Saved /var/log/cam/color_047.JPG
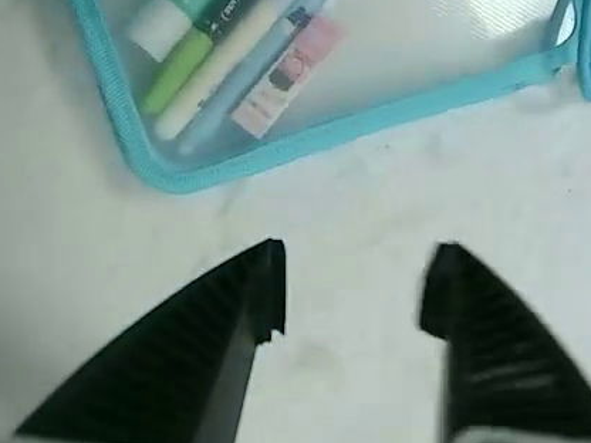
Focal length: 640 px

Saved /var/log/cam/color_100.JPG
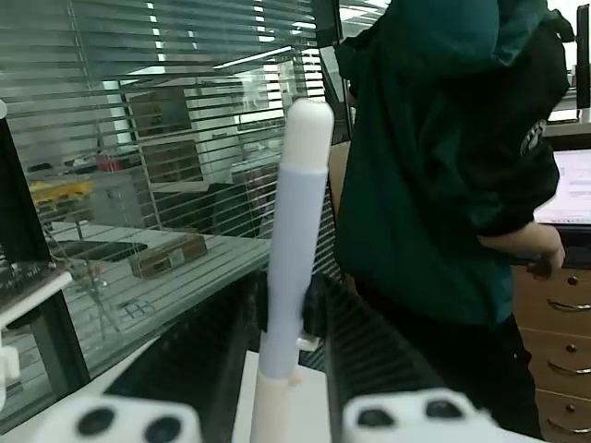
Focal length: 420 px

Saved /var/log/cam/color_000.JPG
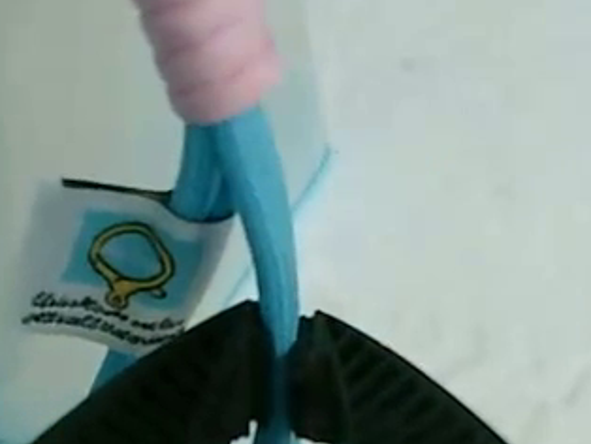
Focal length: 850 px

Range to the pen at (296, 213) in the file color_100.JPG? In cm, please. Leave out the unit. 11.9
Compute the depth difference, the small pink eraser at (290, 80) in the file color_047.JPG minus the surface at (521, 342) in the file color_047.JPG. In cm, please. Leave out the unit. 17.5
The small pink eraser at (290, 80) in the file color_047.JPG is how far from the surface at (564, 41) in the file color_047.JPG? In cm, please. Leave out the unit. 13.4
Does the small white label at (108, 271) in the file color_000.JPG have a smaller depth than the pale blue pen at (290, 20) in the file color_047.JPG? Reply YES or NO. YES.
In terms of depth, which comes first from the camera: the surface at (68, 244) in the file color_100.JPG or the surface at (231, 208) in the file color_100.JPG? surface at (68, 244) in the file color_100.JPG
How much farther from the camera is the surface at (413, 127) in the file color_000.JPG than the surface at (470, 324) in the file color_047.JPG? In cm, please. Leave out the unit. 18.7
